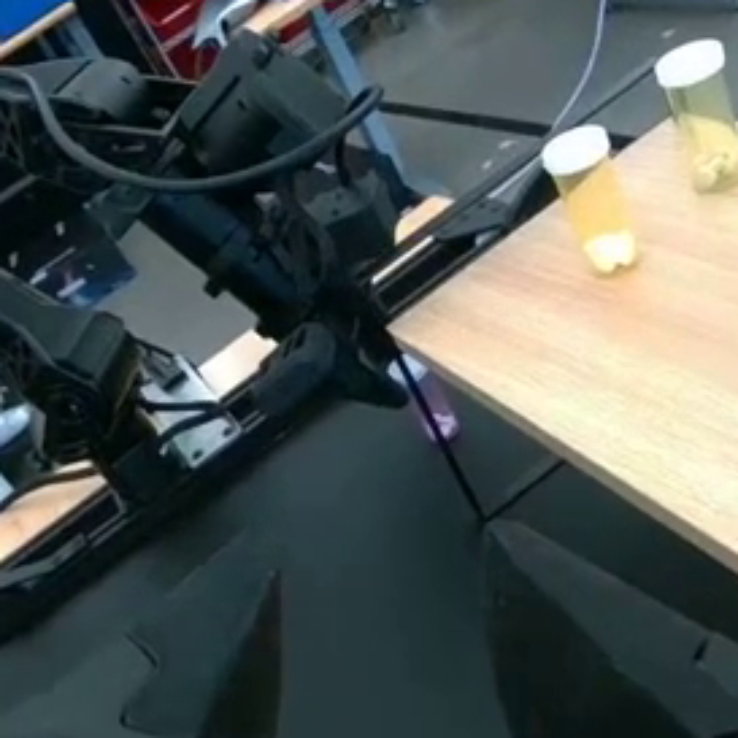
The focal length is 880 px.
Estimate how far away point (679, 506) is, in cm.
27.4
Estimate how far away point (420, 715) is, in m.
0.437
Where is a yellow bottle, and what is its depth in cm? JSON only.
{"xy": [577, 155], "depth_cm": 36.8}
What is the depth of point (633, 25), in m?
3.083
